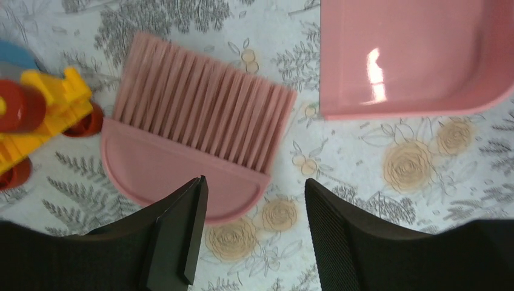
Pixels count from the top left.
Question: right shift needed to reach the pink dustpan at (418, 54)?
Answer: Yes

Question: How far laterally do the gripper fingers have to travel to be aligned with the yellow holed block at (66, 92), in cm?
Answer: 10.6 cm left

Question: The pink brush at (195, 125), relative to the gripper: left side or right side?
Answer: Left

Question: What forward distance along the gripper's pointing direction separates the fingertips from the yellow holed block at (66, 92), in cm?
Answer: 3.6 cm

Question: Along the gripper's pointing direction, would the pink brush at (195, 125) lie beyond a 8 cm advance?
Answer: No

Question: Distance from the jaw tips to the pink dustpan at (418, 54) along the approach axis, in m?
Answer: 0.091 m

